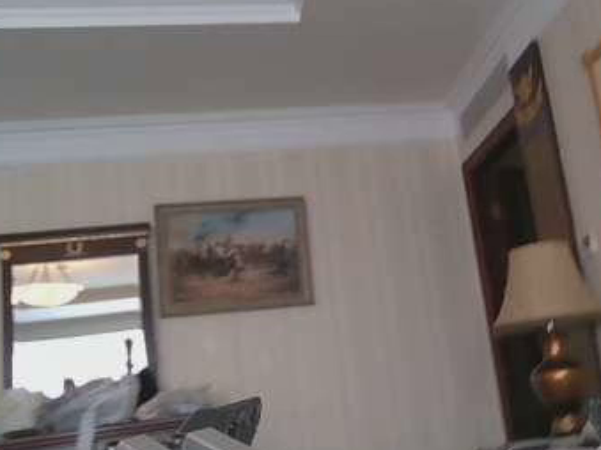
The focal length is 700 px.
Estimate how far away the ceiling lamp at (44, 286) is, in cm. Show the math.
Actual size ≈ 32.1 cm
Edges: (15, 286), (82, 286)
Size in pixels = 82 - 15 = 67 px
Depth = focal length × actual size / size in pixels = 700 × 32.1 / 67 = 335.4 cm
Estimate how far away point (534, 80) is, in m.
3.069
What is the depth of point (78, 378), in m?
3.418
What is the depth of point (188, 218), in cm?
375.4
